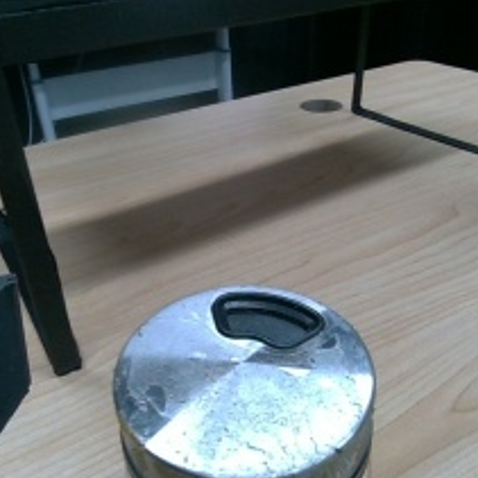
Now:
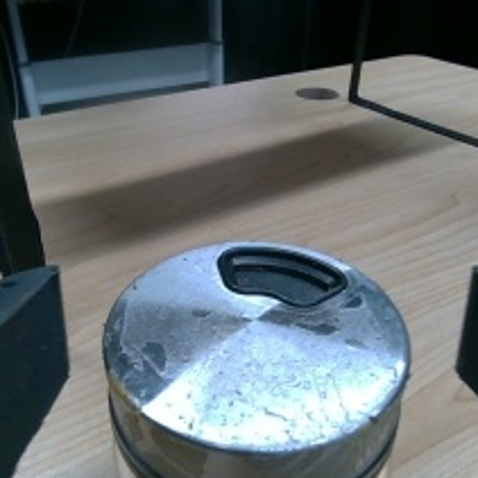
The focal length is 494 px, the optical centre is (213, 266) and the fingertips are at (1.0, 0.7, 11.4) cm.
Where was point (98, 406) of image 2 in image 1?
[115, 425]
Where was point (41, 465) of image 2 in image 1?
out of view
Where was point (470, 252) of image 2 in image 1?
[469, 263]
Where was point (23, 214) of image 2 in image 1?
[39, 243]
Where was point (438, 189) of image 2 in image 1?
[439, 199]
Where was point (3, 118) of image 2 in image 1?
[15, 161]
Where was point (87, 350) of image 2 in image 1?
[104, 371]
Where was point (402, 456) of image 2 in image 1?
[400, 467]
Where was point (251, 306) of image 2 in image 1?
[239, 349]
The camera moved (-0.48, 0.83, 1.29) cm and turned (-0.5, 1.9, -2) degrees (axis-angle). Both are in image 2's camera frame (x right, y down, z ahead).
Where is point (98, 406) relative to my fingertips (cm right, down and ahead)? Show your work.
Same point in image 1: (115, 425)
Lens distortion: small
With the camera's turn undone = (115, 425) rotated by (0.5, -1.9, 2) degrees = (93, 418)
Parallax in y = 418 - 406 = 12 px
Pixels from centre = 418 - 266 = 152 px
Depth = (focal length · move down - pixels from centre · move ahead) / parallax = (494 · 0.83 - 152 · 1.29) / 12 = (410.02 - 196.08) / 12 = 213.94 / 12 = 17.8 cm
Right of the camera = (x - centre x) · depth / focal length = (98 - 213) · 17.8 / 494 = -4.1 cm
Down from the camera = (y - centre y) · depth / focal length = (406 - 266) · 17.8 / 494 = 5.0 cm
Offset = (right, down, depth) - fingertips = (-4.1, 5.0, 17.8) - (1.0, 0.7, 11.4) = (-5.1, 4.3, 6.4) cm
Would closing now pinch that exact spot? no
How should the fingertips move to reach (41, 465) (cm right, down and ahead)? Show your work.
Same point in image 1: out of view, so can't triangulate
Depth by eye ≈ 15.9 cm
Right of the camera = (x - centre x) · depth / focal length = (41 - 213) · 15.9 / 494 = -5.5 cm
Down from the camera = (y - centre y) · depth / focal length = (465 - 266) · 15.9 / 494 = 6.4 cm
Offset = (right, down, depth) - fingertips = (-5.5, 6.4, 15.9) - (1.0, 0.7, 11.4) = (-6.5, 5.7, 4.5) cm
Would closing now pinch that exact spot? no
